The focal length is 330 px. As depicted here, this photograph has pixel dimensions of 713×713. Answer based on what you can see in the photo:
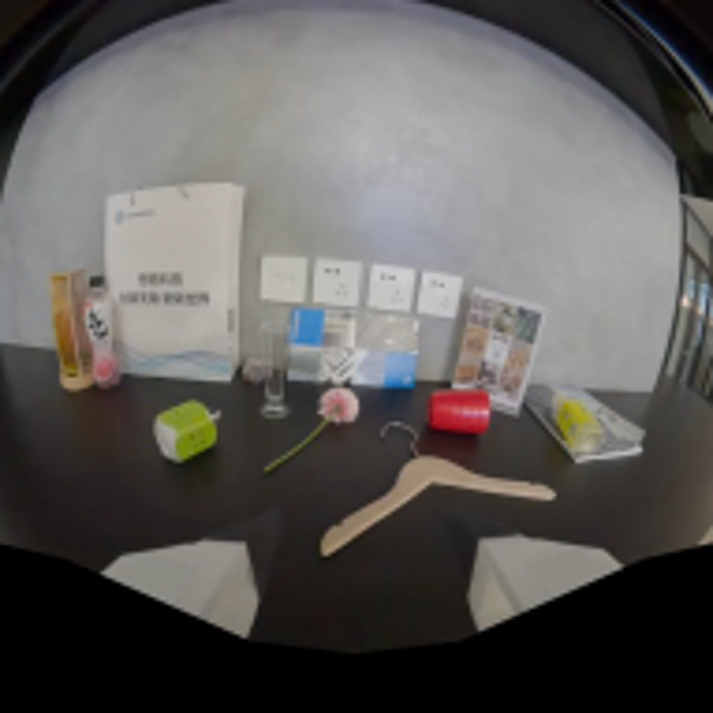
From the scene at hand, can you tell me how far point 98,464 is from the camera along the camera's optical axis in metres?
0.30

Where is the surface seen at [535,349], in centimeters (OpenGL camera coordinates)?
(33.0, 1.5, -53.9)

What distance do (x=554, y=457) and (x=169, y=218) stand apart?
736 mm

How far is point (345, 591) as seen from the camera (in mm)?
230

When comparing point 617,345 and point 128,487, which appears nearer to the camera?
point 128,487

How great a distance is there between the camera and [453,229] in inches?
22.79

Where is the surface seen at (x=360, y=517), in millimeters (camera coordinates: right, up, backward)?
(4, -171, -318)

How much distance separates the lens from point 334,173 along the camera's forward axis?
527 millimetres

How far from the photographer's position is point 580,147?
0.51m

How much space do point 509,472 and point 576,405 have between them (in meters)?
0.21

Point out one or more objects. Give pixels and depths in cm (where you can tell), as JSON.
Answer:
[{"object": "wooden hanger", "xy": [419, 472]}, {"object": "wrapped packet", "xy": [584, 423], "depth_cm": 43.1}, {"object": "small clear stemmed glass", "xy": [274, 386]}, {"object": "green cube", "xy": [184, 431], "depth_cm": 33.8}, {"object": "pink flower", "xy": [334, 405], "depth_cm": 49.7}, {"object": "dark table", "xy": [106, 483], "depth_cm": 28.0}]

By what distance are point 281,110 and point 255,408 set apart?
0.55 metres

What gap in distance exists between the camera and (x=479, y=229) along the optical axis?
0.58 m

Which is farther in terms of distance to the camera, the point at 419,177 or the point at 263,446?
the point at 419,177

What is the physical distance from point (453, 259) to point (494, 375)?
0.784 ft

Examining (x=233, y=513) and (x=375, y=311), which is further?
(x=375, y=311)

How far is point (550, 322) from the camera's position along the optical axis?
66.3cm

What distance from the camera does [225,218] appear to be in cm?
45.2
